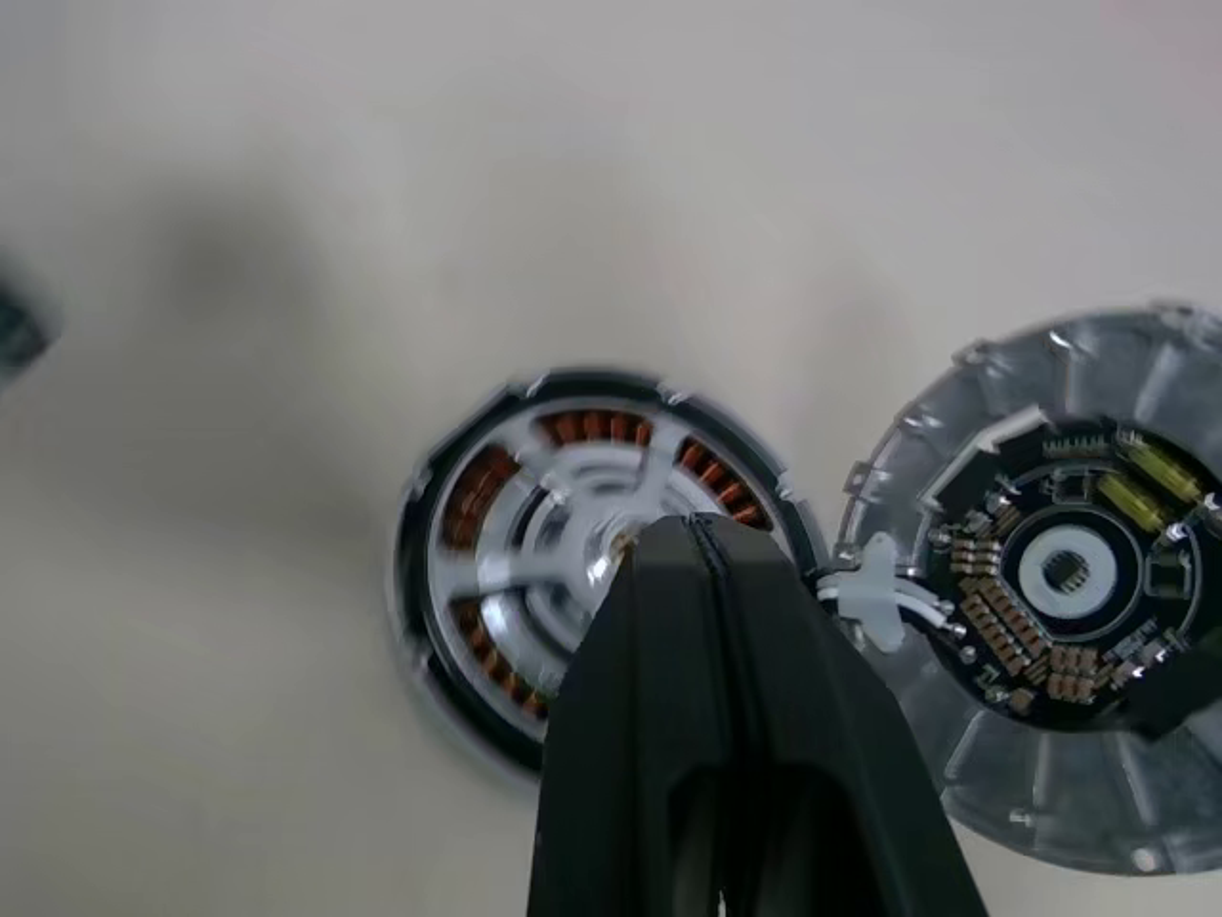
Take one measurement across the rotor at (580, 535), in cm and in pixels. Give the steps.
Actual span ≈ 8.8 cm
Opposite edges: (407, 669), (734, 418)
Span in pixels = √((734 − 407)² + (669 − 418)²) = 412 px
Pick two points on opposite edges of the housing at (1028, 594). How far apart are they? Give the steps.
Actual span ≈ 8.9 cm
Opposite edges: (1028, 331), (1028, 854)
Span in pixels = 854 − 331 = 523 px
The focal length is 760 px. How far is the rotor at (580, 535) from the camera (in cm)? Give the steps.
Depth = focal length × actual span / span in pixels = 760 × 8.8 / 412 = 16.2 cm
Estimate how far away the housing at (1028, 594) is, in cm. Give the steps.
Depth = focal length × actual span / span in pixels = 760 × 8.9 / 523 = 12.9 cm
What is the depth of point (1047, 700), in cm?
12.5
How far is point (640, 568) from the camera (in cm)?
7.7
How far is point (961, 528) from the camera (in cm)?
14.2
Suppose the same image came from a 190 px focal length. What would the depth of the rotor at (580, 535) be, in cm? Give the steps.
Depth = focal length × actual span / span in pixels = 190 × 8.8 / 412 = 4.1 cm
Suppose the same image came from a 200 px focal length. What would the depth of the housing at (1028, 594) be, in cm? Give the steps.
Depth = focal length × actual span / span in pixels = 200 × 8.9 / 523 = 3.4 cm
